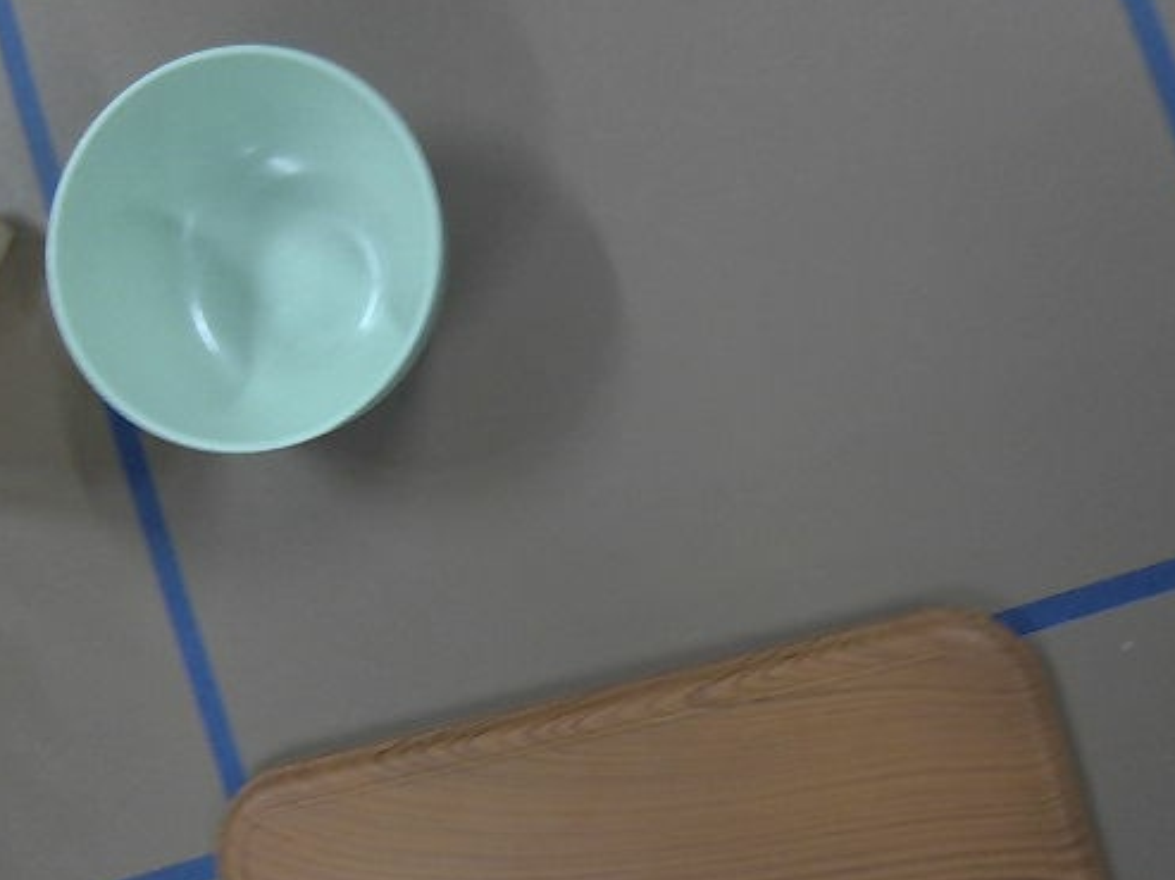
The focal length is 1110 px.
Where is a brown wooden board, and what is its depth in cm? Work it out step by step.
Location: (816, 840)
Edge pixels: (227, 827), (1088, 827)
Span in the image = 1088 - 227 = 861 px
Physical span ~ 30.2 cm
Depth = focal length * physical span / span in the image = 1110 * 30.2 / 861 = 38.9 cm
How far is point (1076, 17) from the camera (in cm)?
39.0
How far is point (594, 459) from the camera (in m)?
0.404
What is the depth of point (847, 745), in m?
0.375
